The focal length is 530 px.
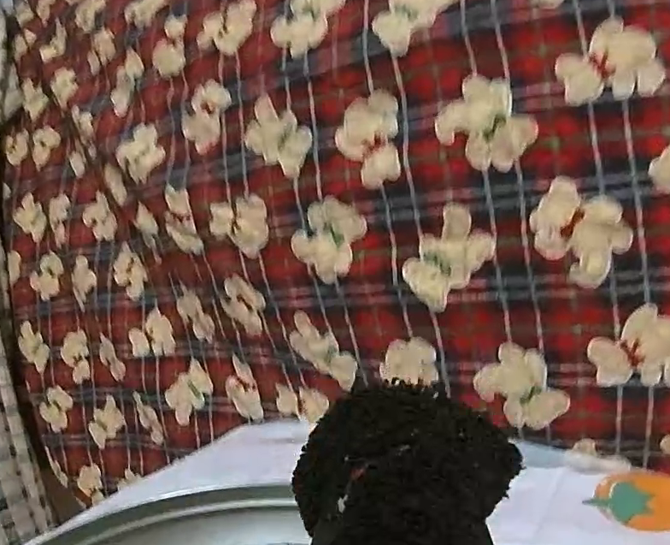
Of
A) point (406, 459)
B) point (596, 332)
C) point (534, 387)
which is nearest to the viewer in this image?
point (406, 459)

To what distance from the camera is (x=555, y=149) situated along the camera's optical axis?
0.343 m

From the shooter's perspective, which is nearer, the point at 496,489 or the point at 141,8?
the point at 496,489

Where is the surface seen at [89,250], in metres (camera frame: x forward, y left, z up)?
(0.720, 0.361, 0.050)

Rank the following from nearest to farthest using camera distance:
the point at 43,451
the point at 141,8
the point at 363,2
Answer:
1. the point at 363,2
2. the point at 141,8
3. the point at 43,451

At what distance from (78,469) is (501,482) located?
2.682ft

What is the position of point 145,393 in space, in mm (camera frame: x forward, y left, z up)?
(680, 264, -155)

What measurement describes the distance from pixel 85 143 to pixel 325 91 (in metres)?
0.394

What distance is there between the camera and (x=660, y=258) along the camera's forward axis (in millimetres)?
311

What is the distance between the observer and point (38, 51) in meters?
0.735

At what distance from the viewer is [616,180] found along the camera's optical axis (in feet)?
1.054

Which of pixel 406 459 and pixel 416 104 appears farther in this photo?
pixel 416 104

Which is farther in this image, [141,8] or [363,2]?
[141,8]

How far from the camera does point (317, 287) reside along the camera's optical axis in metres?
0.472

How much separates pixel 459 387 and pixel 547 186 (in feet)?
0.585

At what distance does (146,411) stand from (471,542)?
67.6 centimetres

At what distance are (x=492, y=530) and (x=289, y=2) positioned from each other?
48.4 centimetres

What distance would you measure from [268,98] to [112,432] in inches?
21.17

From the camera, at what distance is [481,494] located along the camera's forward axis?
10.4cm

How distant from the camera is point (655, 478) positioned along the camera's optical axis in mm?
331

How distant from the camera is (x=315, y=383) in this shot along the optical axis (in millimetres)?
523

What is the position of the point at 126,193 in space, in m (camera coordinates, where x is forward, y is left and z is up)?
(0.617, 0.258, 0.108)

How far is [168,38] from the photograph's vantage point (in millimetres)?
551
